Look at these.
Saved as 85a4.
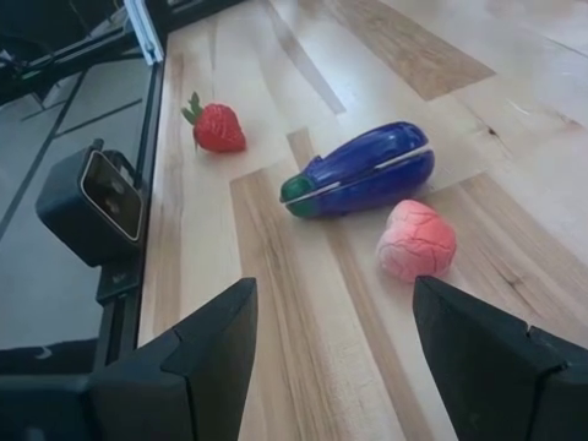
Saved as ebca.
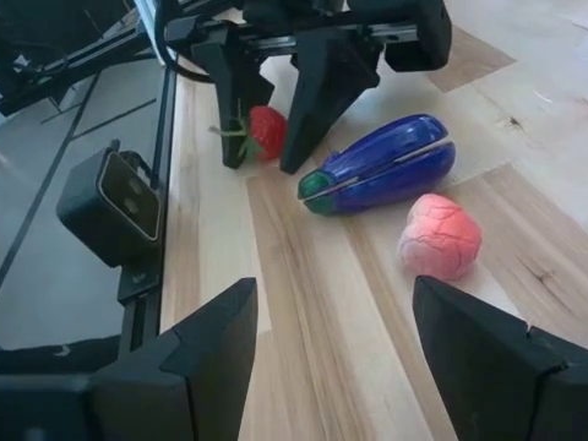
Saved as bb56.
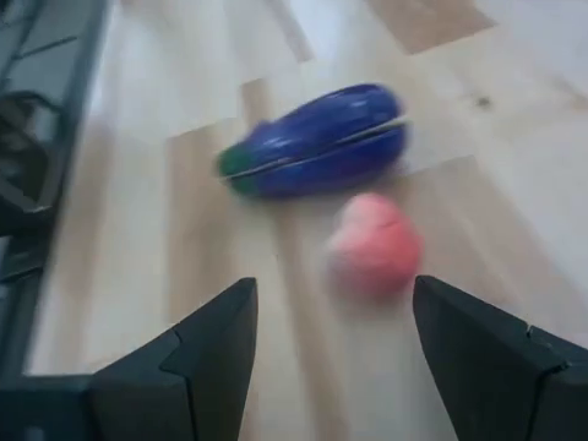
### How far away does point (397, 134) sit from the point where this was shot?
13.8 cm

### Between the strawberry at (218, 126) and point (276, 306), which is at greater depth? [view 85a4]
the strawberry at (218, 126)

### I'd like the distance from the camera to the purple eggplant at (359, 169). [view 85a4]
17.8 cm

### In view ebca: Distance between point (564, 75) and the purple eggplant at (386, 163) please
12.0 cm

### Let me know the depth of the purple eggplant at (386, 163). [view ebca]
17.3 cm

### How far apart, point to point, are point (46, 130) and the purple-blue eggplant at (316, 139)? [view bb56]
18.5 cm

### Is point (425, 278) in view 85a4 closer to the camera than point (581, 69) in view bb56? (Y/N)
Y

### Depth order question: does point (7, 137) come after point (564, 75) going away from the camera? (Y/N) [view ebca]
Y

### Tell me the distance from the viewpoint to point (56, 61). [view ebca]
57.3 cm

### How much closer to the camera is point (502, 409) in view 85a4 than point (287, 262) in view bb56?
7.5 cm

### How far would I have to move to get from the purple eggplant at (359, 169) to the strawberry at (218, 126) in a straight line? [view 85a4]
12.0 cm

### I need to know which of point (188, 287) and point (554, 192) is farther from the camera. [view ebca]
point (188, 287)

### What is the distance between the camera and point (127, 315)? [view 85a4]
19.3 cm

